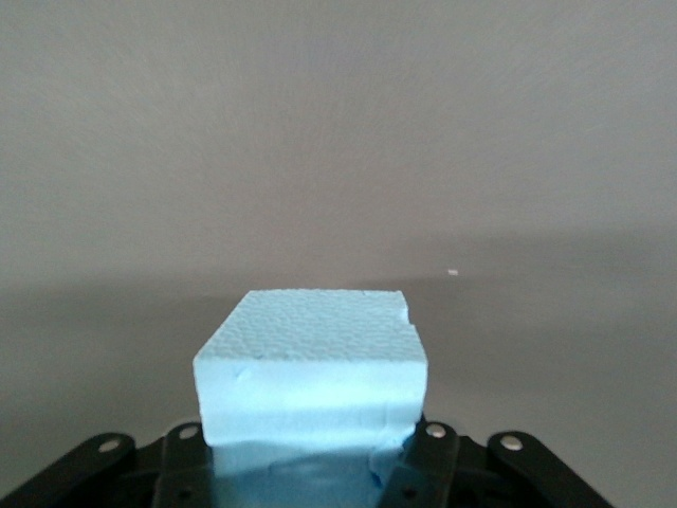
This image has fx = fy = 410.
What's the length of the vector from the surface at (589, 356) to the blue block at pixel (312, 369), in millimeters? About 239 mm
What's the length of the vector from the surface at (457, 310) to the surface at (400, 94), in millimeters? About 133 mm
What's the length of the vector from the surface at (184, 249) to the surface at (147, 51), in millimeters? About 111 mm
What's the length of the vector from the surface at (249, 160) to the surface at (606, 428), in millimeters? About 290 mm
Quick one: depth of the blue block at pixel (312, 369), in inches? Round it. About 4 in
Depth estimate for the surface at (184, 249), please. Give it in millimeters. About 246 mm
